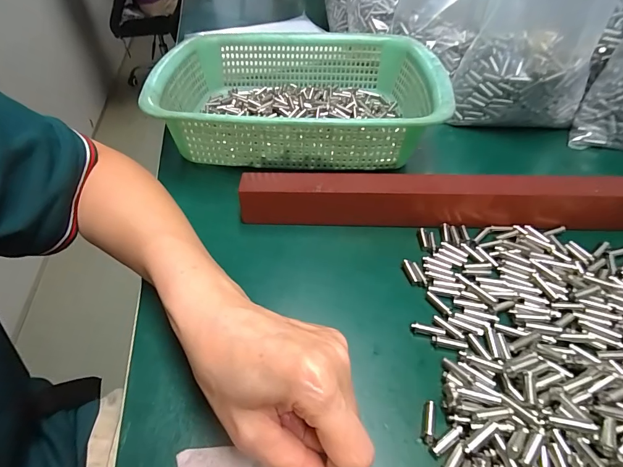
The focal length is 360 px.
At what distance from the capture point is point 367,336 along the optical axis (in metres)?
0.242

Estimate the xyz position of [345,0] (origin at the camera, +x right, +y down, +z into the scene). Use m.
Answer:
(0.060, -0.423, 0.641)

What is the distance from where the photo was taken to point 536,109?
40.7 centimetres

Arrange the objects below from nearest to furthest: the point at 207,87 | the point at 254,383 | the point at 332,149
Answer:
the point at 254,383, the point at 332,149, the point at 207,87

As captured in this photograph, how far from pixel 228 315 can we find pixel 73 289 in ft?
1.370

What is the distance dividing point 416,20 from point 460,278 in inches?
14.78

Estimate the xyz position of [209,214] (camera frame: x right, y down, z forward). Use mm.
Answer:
(-95, -18, 321)

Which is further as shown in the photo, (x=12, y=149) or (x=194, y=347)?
(x=12, y=149)

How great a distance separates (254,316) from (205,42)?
39.4 centimetres

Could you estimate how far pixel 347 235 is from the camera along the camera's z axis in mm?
310

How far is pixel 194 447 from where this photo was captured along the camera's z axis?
192 millimetres

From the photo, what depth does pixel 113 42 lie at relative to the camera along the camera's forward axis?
6.347 feet

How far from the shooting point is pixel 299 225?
31.9cm

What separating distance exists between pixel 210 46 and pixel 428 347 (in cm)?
42.4

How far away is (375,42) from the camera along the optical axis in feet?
1.493

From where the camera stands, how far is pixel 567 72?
1.238 ft

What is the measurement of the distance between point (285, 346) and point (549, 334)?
0.178m

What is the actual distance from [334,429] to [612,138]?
1.457 ft

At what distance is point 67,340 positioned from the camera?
47.1 centimetres

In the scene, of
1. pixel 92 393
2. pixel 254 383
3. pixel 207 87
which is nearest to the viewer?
pixel 254 383

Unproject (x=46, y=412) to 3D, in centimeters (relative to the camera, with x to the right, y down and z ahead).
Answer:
(-24.4, 16.4, 31.7)

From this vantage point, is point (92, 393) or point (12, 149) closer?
point (12, 149)
